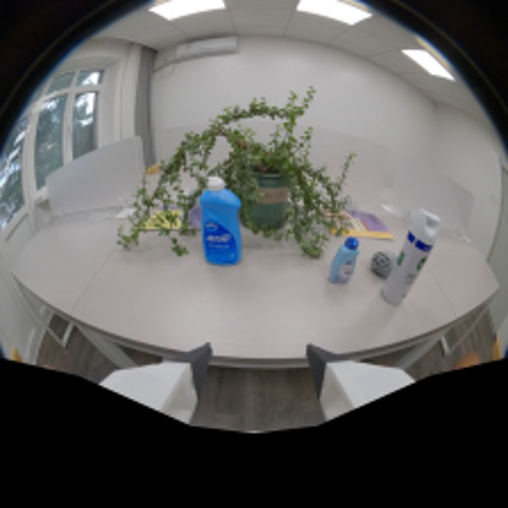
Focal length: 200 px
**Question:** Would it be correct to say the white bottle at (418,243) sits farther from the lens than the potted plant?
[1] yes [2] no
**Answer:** 2

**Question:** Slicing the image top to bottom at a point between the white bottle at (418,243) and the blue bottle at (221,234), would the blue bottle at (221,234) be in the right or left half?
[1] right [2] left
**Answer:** 2

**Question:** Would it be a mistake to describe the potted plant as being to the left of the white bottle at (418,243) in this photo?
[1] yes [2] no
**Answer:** 2

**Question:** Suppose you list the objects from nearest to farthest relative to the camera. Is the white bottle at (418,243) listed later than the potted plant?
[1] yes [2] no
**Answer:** 2

